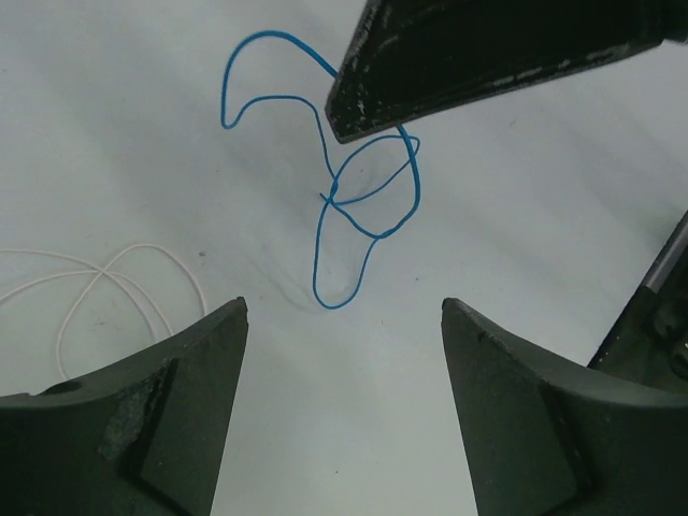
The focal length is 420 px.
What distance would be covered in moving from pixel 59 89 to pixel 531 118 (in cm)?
36.1

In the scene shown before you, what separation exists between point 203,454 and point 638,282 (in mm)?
363

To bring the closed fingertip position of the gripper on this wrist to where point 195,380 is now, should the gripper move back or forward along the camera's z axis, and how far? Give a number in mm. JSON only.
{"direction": "back", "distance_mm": 48}

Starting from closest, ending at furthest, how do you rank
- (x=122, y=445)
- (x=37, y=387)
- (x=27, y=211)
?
1. (x=122, y=445)
2. (x=37, y=387)
3. (x=27, y=211)

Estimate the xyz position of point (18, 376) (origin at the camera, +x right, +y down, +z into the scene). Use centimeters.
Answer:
(-18.3, 6.4, 23.2)

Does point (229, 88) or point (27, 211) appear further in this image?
point (229, 88)

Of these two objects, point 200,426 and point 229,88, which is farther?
point 229,88

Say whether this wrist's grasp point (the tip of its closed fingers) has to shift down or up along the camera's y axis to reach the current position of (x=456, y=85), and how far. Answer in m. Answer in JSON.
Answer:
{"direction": "up", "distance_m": 0.066}

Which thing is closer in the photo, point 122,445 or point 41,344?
point 122,445

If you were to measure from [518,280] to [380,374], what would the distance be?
0.131 metres

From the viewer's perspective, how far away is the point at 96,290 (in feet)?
0.825

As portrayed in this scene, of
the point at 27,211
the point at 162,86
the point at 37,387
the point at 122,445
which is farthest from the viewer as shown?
the point at 162,86

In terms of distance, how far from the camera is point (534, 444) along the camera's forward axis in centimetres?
7.9

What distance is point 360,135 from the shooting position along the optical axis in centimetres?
12.9

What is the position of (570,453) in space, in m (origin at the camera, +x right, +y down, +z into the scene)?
(0.035, 0.030, 0.066)

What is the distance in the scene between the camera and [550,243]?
33.3cm

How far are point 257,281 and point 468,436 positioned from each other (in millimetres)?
183

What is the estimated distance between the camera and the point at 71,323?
244 millimetres

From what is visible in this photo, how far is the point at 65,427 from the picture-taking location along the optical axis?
55 millimetres

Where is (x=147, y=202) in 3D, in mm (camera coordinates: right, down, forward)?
(-130, -38, 271)

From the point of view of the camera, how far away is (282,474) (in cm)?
24.9

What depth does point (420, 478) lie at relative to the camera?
0.872 feet

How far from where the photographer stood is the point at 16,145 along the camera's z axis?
26.2 centimetres

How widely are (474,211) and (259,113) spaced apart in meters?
0.177

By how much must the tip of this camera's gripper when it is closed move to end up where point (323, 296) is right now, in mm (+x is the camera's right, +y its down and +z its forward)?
(-15, 6, 132)

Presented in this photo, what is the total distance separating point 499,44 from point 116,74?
0.280m

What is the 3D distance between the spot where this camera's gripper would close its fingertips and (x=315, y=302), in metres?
0.132
